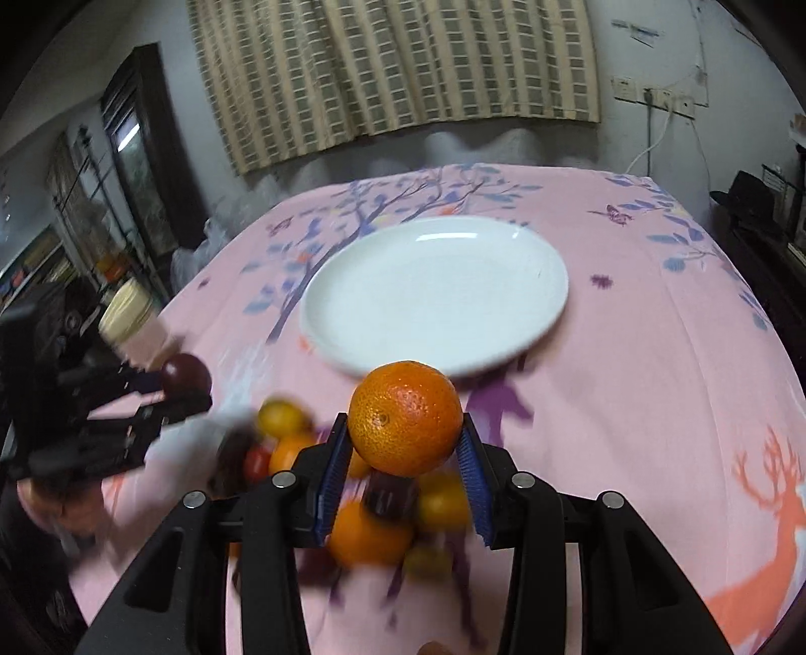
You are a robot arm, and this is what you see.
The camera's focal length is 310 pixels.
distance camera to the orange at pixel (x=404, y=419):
3.9 inches.
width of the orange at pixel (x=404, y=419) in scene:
1.6 inches.
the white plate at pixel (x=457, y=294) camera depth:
11.9 inches.
